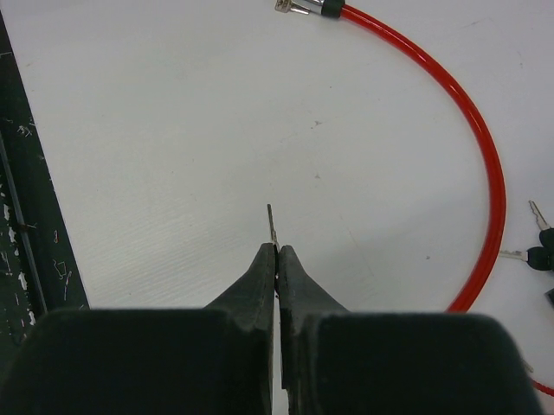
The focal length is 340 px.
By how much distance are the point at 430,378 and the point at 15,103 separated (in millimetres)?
468

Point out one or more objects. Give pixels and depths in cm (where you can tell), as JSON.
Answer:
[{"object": "white bench", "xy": [173, 130], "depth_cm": 34.7}, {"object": "red plastic-coated cable", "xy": [498, 186]}, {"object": "thin grey metal blade", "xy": [271, 223], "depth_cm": 31.8}]

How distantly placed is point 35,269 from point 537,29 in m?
0.61

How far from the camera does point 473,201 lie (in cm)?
33.4

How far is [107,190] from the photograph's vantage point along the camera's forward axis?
1.065ft

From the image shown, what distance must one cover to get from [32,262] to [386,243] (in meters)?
0.33

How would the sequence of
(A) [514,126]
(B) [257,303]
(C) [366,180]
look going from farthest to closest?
(A) [514,126], (C) [366,180], (B) [257,303]

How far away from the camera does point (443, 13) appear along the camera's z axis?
1.344ft

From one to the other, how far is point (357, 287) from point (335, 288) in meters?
0.02

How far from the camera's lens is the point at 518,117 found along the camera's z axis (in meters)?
0.37

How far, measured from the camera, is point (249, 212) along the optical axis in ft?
1.06

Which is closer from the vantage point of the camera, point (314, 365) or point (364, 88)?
point (314, 365)

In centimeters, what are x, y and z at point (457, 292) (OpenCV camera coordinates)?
(16.1, 7.4, 30.5)

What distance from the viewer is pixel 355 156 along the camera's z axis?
0.34 metres

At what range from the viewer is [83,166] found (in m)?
0.33

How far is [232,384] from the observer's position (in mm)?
43

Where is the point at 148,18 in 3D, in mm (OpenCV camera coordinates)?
(-154, -226, 392)

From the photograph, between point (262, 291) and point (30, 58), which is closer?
point (262, 291)
